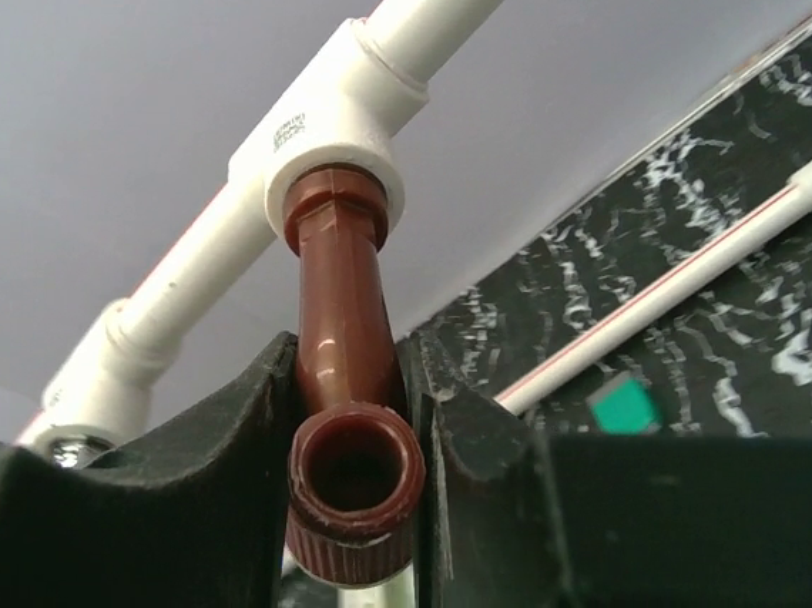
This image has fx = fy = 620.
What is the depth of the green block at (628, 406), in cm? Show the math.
Real size ≈ 4.4 cm
Edge pixels: (595, 418), (649, 400)
Size in pixels = √((649 - 595)² + (418 - 400)²) = 57 px
Distance from the camera = focal length · real size / size in pixels = 620 · 4.4 / 57 = 47.9 cm
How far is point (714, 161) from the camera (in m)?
0.57
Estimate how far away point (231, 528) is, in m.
0.07
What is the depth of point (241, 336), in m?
0.86
